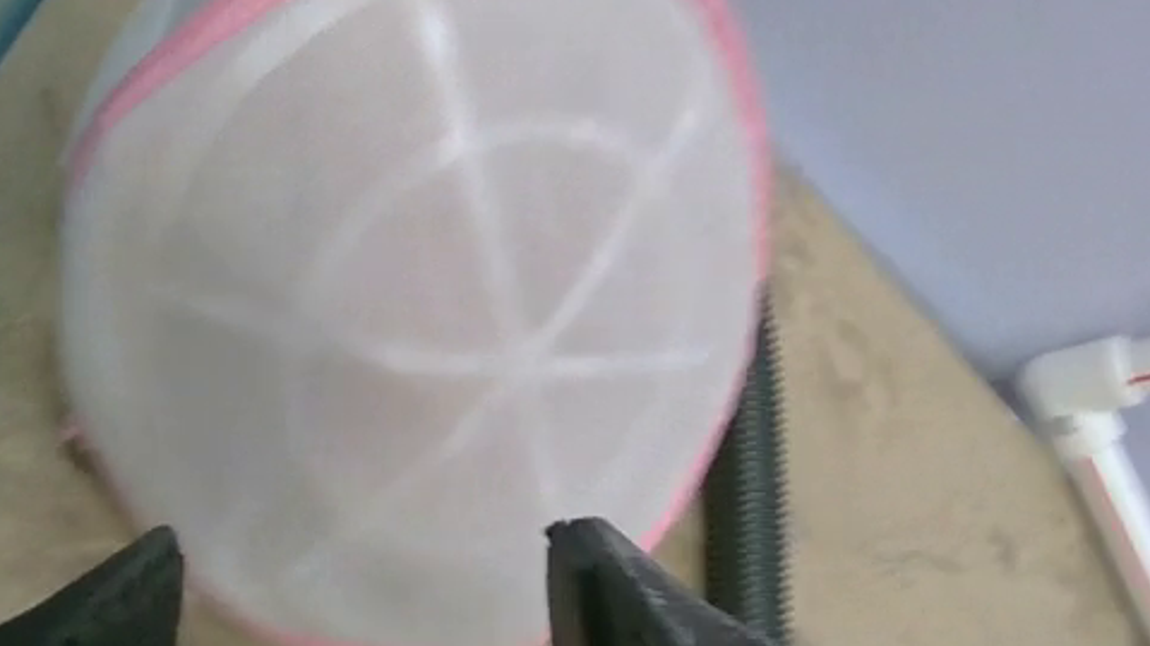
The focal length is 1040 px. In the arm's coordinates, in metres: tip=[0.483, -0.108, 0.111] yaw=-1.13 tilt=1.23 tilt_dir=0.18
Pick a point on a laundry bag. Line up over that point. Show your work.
Laundry bag: at (416, 224)
Spot straight below the gripper: (127, 595)
Error right in the picture ≈ 0.004 m
Error up in the picture ≈ 0.050 m
Picture right, in the arm's axes = (cos(yaw), sin(yaw)) = (cos(-1.13), sin(-1.13)) = (0.427, -0.904)
Picture up, in the arm's axes = (-sin(yaw), cos(yaw)) = (0.904, 0.427)
Move = error right × picture right + error up × picture up = 0.004 × (0.427, -0.904) + 0.050 × (0.904, 0.427) = (0.047, 0.018) m
New position = tip + move = (0.483, -0.108) + (0.047, 0.018) = (0.530, -0.090) m
Length of the move = √(0.047² + 0.018²) = 0.050 m
Already lined up (within 0.02 m)? 0.050 ≥ 0.02, so no
